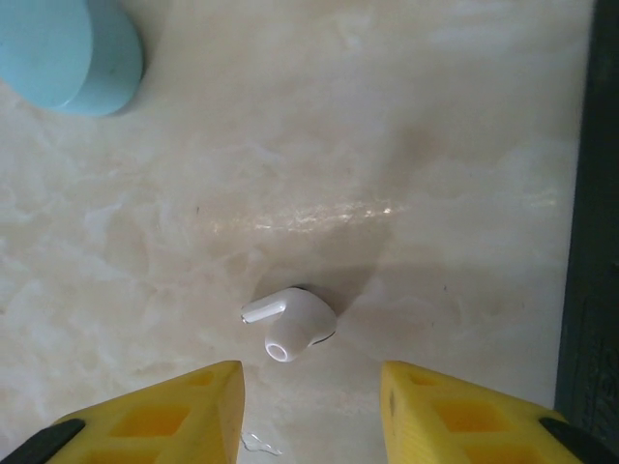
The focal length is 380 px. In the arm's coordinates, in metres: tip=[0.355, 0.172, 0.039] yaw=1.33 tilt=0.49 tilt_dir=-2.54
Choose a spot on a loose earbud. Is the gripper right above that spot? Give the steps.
Loose earbud: at (290, 324)
Where the gripper would land: (345, 336)
Gap right in the image: about -0.012 m
Gap up in the image: about 0.007 m
Image right, in the arm's axes = (cos(yaw), sin(yaw)) = (cos(1.33), sin(1.33)) = (0.238, 0.971)
Image up, in the arm's axes = (-sin(yaw), cos(yaw)) = (-0.971, 0.238)
Move = gap right * image right + gap up * image up = -0.012 * (0.238, 0.971) + 0.007 * (-0.971, 0.238) = (-0.010, -0.010) m
Target = tip + move = (0.355, 0.172) + (-0.010, -0.010) = (0.345, 0.162) m
Distance to move = sqrt((-0.010)^2 + (-0.010)^2) = 0.014 m
Lined up (within 0.02 m)? 0.014 < 0.02, so yes
